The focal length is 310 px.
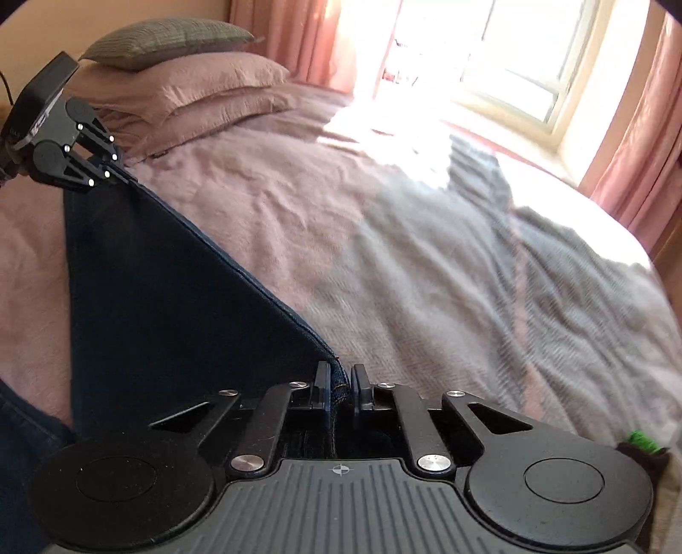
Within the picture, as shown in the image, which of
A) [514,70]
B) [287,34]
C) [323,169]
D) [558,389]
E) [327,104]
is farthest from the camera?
[514,70]

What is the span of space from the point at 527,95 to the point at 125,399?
2.47 meters

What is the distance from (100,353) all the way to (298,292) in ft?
0.65

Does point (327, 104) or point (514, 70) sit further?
point (514, 70)

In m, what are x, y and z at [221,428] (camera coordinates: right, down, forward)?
(-0.031, 0.035, 0.070)

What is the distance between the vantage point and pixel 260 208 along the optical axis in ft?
1.32

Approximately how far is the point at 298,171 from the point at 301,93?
1.801ft

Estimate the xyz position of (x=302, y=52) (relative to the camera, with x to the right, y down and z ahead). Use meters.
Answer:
(-0.205, -1.256, 1.300)

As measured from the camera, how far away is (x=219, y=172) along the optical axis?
45.1 cm

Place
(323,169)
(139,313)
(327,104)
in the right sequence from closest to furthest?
(139,313), (323,169), (327,104)

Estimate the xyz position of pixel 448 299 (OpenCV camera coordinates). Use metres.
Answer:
(0.121, 0.011, 0.342)

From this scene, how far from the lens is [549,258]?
0.47 metres

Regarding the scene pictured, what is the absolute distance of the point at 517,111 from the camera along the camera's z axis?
1686mm

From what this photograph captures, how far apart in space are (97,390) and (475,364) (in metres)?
0.34

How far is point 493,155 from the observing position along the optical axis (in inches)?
30.75

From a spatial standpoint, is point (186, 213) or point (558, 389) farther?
point (186, 213)

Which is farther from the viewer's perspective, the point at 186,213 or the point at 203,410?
the point at 186,213

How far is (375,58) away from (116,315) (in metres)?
1.81

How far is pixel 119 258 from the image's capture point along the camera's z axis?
9.39 inches

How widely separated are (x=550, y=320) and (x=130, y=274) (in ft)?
1.61

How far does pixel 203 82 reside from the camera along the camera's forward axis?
53.9 cm

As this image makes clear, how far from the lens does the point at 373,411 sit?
0.09m

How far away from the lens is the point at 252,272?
0.32m
